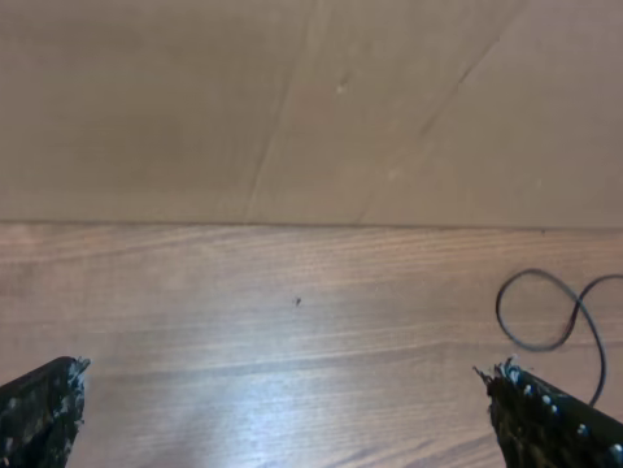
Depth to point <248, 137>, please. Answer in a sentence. The depth is 37.4 cm.
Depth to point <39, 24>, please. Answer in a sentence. The depth is 25.2 cm.
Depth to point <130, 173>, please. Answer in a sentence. The depth is 39.5 cm.
